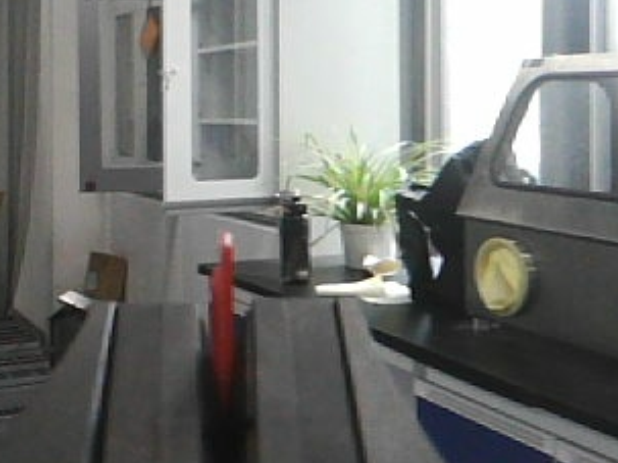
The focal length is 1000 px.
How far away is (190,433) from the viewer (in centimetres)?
9.4

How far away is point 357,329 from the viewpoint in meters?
0.110

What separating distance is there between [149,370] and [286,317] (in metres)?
0.016

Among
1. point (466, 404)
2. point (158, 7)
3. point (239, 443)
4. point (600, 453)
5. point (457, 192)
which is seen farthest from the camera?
point (158, 7)

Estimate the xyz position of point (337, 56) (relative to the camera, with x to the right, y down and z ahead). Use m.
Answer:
(0.089, -0.533, 3.047)

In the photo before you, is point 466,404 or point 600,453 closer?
point 600,453

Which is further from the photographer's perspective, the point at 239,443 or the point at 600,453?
the point at 600,453

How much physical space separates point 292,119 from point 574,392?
1491 millimetres

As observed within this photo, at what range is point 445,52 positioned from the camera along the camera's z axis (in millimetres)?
3588

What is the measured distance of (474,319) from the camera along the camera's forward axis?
211.2 cm

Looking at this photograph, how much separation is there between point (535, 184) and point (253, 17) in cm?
126.5

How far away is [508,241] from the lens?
77.04 inches

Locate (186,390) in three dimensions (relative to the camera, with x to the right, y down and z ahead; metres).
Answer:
(-0.012, 0.015, 0.099)

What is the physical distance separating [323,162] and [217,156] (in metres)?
0.314

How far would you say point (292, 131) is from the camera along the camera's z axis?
2.979 m

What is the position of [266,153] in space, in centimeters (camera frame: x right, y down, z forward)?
(-12.5, -22.8, 297.4)

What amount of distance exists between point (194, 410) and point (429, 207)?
209.5cm

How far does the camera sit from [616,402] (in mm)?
1631

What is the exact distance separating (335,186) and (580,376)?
1118 mm

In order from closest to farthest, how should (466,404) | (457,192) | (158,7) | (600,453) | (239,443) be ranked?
(239,443)
(600,453)
(466,404)
(457,192)
(158,7)

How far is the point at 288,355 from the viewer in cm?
10.4

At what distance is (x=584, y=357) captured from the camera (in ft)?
6.189
